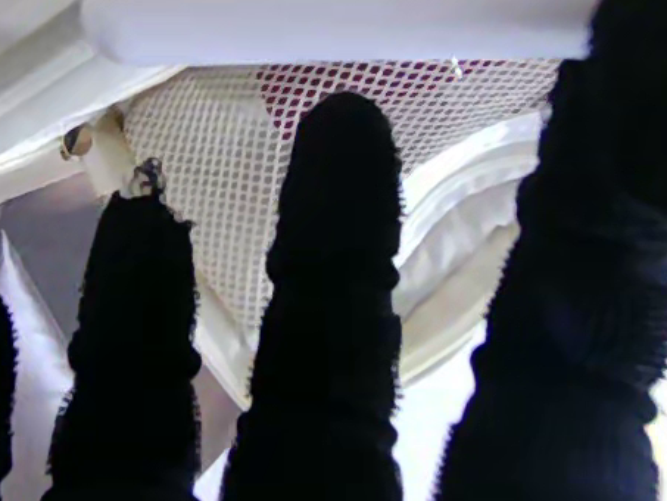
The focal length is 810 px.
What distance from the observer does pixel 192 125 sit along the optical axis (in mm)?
230

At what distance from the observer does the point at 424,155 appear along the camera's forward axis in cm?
23.5

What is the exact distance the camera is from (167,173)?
0.774 ft

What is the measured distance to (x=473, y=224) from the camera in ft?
0.853

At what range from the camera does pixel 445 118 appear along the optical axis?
22.8cm

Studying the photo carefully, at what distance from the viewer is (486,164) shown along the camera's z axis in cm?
24.4
